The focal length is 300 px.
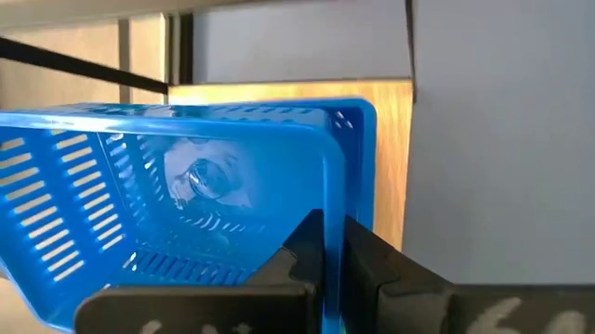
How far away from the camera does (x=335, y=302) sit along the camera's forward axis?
0.085 m

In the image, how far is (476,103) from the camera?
0.224 meters

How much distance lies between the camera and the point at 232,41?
0.938 ft

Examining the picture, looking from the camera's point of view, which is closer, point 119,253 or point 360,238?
point 360,238

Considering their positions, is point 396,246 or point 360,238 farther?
point 396,246

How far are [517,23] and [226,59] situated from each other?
0.782 feet

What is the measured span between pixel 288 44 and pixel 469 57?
146 mm

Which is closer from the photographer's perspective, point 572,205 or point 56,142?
point 56,142

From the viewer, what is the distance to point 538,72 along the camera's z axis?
0.684 ft

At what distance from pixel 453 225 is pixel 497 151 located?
65 millimetres

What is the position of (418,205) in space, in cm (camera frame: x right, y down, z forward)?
(9.7, 2.9, 24.5)

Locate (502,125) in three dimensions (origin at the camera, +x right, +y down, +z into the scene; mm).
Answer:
(149, -32, 219)

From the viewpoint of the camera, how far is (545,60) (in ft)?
0.677

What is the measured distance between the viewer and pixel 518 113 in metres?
0.215

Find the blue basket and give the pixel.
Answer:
(333, 186)

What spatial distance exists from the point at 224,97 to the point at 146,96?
2.70 inches

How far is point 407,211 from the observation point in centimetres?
24.9

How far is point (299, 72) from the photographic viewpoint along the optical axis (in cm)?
26.7
